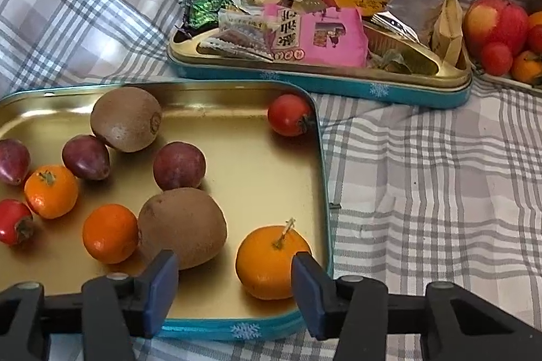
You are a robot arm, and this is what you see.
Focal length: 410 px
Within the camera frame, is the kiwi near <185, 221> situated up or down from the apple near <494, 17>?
Down.

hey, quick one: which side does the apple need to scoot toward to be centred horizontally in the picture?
Left.

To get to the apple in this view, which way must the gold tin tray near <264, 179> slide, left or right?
Right.

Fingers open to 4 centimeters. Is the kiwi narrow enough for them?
No.

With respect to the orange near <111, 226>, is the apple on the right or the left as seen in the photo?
Right.

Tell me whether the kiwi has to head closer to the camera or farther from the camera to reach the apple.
Farther.

